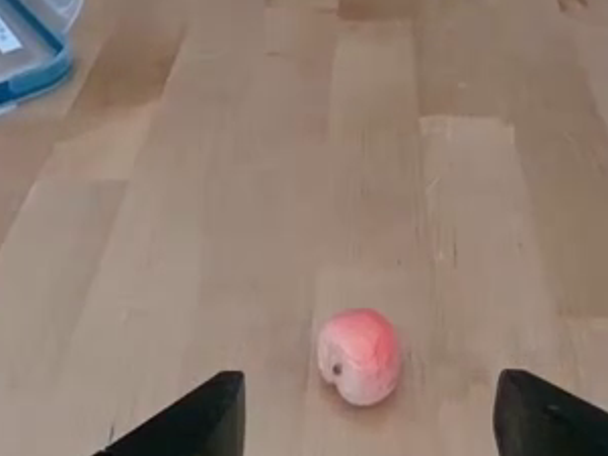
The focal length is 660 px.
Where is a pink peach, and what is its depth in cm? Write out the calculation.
Location: (357, 359)
Edge pixels: (359, 309), (359, 406)
Span in the image = 406 - 309 = 97 px
Actual span ≈ 3.3 cm
Depth = focal length · actual span / span in the image = 660 · 3.3 / 97 = 22.5 cm
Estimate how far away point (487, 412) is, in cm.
22.8
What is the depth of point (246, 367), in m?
0.243
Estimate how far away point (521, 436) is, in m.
0.091
